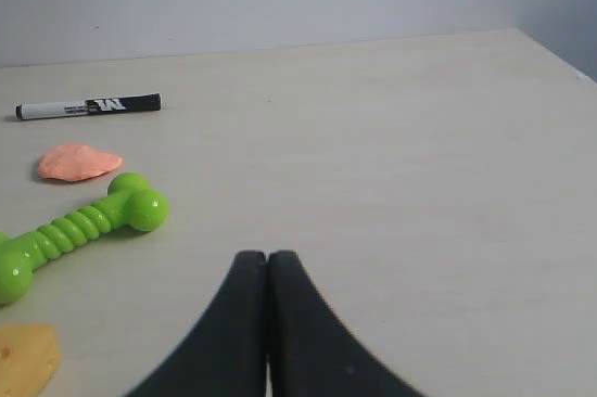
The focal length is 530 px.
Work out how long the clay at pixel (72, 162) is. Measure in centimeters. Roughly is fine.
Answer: around 7 centimeters
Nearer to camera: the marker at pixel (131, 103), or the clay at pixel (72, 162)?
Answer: the clay
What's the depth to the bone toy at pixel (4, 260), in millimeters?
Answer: around 346 millimeters
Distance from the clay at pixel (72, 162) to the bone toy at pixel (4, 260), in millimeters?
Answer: around 138 millimeters
